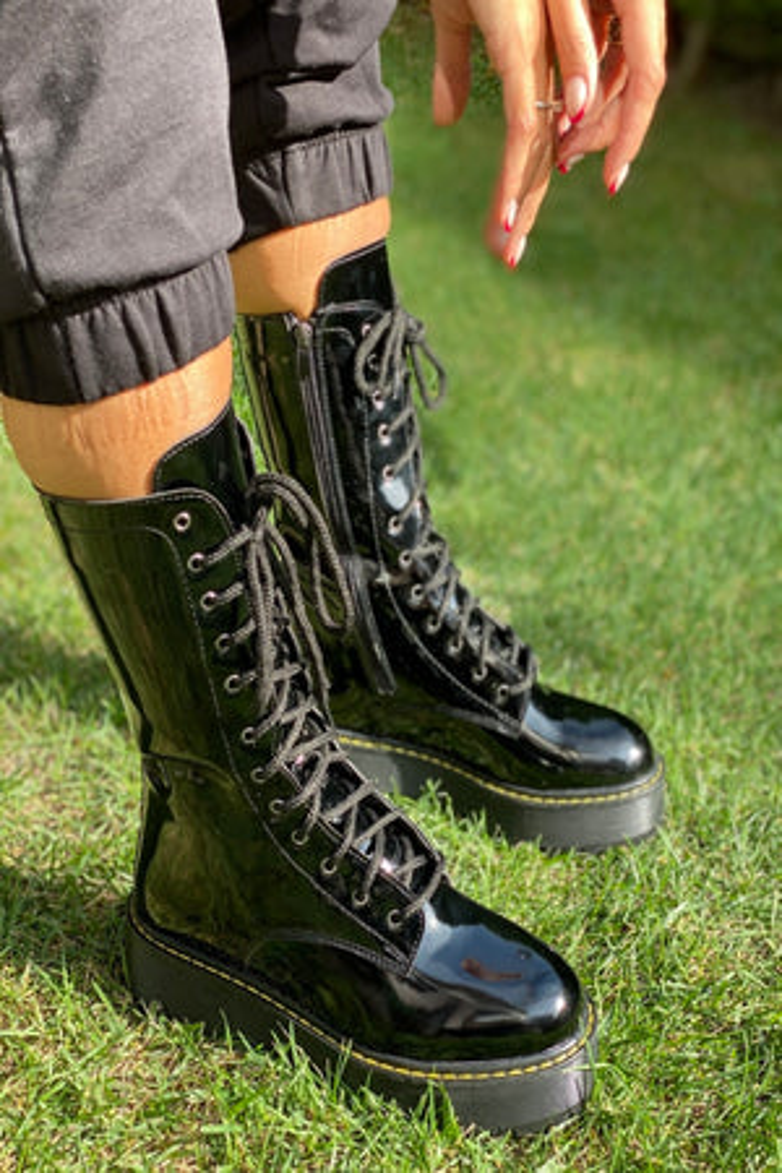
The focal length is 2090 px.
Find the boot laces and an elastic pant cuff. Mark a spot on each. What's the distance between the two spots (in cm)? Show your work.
Boot laces: at (308, 692), depth: about 122.3 cm
Elastic pant cuff: at (314, 181), depth: about 131.0 cm
Difference in the image plane: about 31.6 cm
Depth difference = 131.0 - 122.3 = 8.7 cm
Distance = sqrt(difference in the image plane^2 + depth difference^2) = sqrt(31.6^2 + 8.7^2) = 32.8 cm
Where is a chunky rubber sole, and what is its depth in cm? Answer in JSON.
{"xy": [355, 1067], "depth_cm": 119.1}
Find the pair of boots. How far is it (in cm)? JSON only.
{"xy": [311, 785], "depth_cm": 119.0}
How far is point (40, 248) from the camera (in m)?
1.030
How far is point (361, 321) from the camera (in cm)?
135.1
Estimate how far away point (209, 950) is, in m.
1.230
